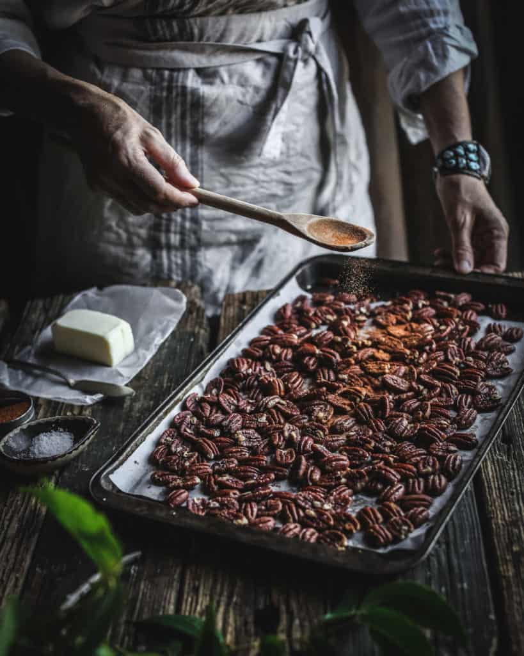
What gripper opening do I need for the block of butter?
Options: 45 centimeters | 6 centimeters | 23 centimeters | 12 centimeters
6 centimeters

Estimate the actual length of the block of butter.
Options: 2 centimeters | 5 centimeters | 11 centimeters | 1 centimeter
11 centimeters

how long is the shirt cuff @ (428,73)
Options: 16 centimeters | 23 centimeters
16 centimeters

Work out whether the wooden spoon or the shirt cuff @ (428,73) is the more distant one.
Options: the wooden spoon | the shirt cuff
the shirt cuff

